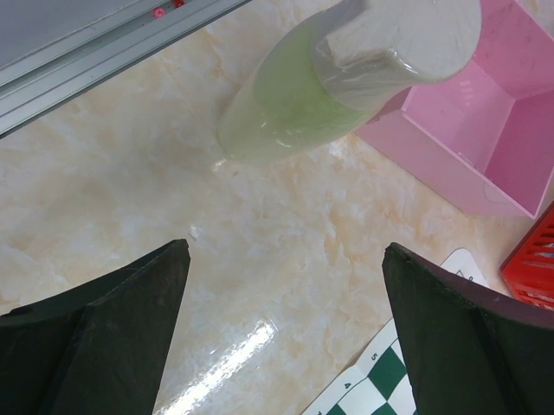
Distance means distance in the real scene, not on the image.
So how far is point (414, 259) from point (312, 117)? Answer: 82 mm
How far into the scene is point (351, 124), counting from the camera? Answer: 162 mm
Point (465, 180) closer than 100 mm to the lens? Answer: No
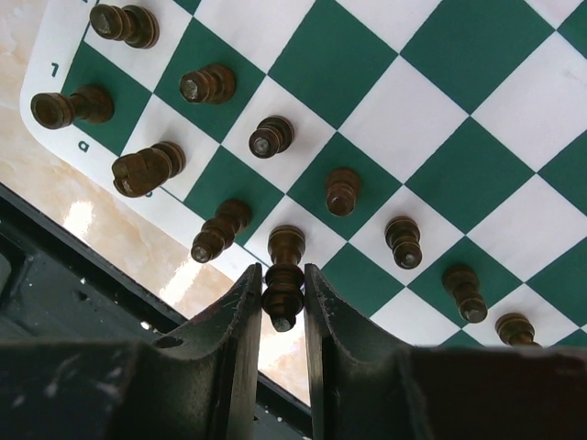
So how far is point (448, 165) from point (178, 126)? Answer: 120 mm
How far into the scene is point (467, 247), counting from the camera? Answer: 163 mm
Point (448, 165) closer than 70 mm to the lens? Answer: No
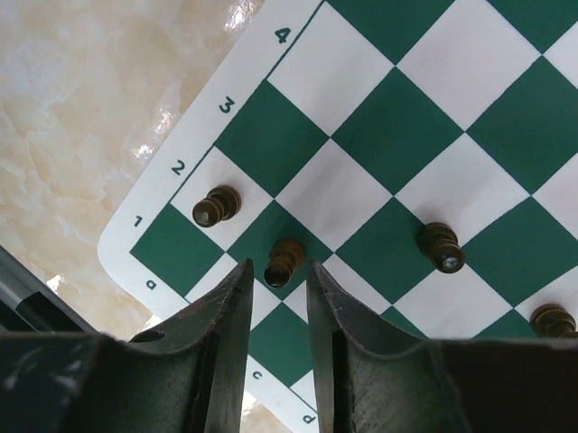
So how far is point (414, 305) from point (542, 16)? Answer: 123 mm
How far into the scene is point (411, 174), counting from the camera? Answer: 148 mm
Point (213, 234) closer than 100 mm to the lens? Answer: No
